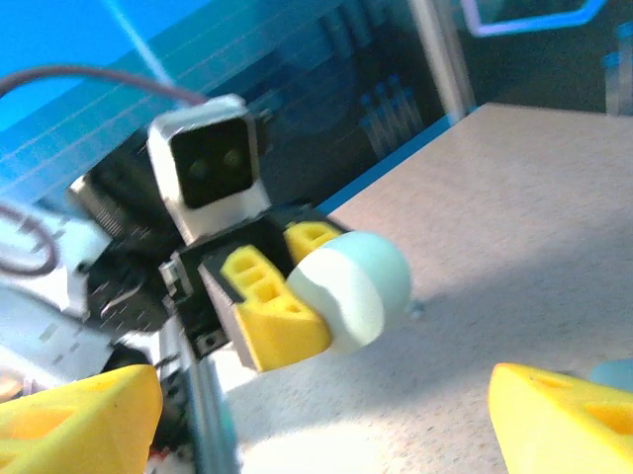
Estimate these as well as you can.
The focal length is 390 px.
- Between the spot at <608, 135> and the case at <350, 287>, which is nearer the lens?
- It looks like the case at <350, 287> is nearer.
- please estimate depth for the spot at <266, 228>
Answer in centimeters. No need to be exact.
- The spot at <266, 228> sits about 22 centimeters away.
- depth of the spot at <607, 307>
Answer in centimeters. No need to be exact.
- I'd estimate 37 centimeters.
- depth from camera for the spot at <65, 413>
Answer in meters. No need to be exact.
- Approximately 0.07 meters.
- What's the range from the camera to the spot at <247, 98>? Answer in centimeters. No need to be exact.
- Around 69 centimeters.
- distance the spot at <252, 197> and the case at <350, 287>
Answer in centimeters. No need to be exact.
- About 10 centimeters apart.
